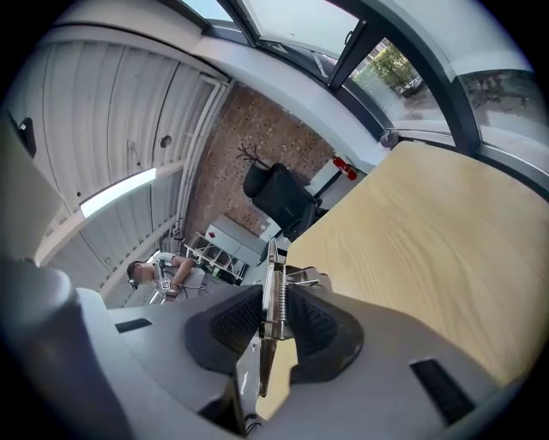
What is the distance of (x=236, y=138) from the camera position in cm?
220.9

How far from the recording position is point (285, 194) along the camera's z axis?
1.022 m

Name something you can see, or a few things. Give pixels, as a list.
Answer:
- clip (273,292)

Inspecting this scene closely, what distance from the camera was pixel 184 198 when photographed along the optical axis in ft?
9.367

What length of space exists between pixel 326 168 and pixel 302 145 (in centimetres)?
60.6

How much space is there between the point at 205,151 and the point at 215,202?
1.220 meters

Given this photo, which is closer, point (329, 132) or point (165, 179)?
point (329, 132)

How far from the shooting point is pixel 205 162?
8.340 ft

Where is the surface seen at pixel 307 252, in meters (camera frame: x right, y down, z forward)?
(0.113, 0.110, 0.447)

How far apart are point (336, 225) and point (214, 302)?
0.392 m

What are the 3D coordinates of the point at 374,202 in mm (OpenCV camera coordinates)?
(257, -49, 289)

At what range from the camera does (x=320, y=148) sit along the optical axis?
2087mm

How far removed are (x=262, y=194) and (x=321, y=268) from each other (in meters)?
0.904

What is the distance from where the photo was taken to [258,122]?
2007 millimetres

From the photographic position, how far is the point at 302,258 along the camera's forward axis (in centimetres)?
45.6

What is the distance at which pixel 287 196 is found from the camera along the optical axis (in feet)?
3.348

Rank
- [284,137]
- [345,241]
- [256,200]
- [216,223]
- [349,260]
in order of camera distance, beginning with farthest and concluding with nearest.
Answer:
[216,223] → [284,137] → [256,200] → [345,241] → [349,260]

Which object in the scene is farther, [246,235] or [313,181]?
[246,235]
